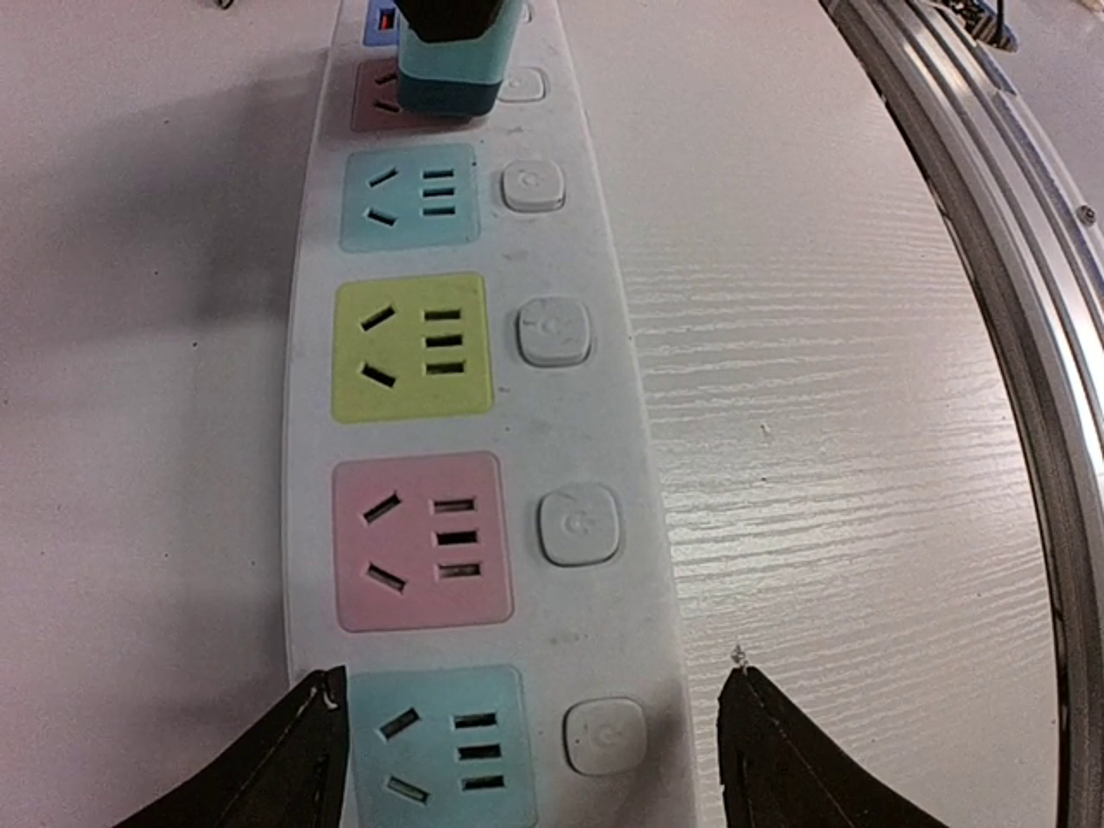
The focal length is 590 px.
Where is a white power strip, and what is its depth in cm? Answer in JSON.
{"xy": [476, 552], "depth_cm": 10.9}
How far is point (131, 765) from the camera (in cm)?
10.9
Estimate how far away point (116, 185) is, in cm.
16.9
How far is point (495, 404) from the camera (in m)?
0.12
